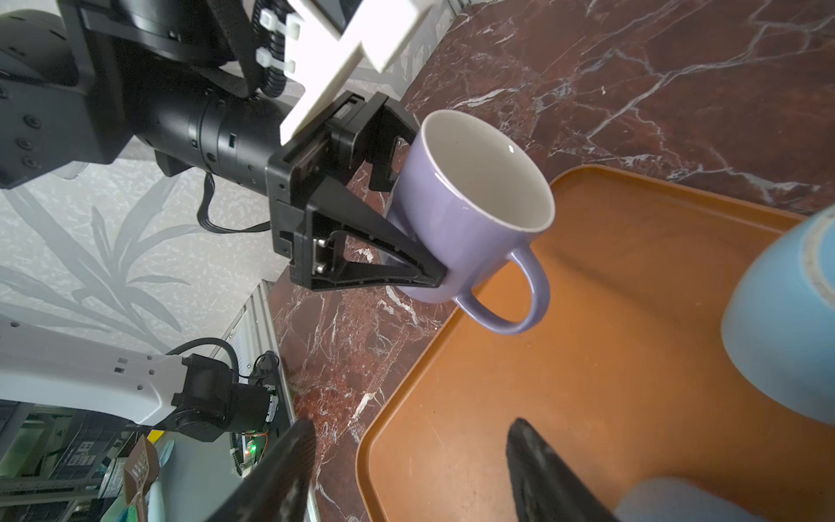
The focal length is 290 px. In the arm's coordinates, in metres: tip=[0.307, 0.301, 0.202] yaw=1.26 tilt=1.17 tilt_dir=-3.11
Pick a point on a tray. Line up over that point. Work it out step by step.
Tray: pixel (622, 377)
Where the gripper would land: (561, 452)
Gap right in the image ≈ 0.054 m
Gap up in the image ≈ 0.041 m
Image right, in the arm's axes = (cos(yaw), sin(yaw)) = (cos(1.26), sin(1.26)) = (0.306, 0.952)
Image up, in the arm's axes = (-sin(yaw), cos(yaw)) = (-0.952, 0.306)
Move = gap right · image right + gap up · image up = 0.054 · (0.306, 0.952) + 0.041 · (-0.952, 0.306) = (-0.023, 0.064) m
New position = tip + move = (0.307, 0.301) + (-0.023, 0.064) = (0.284, 0.365) m
Length of the move = √((-0.023)² + 0.064²) = 0.068 m
Lined up before the move (within 0.02 m)? 0.068 ≥ 0.02, so no
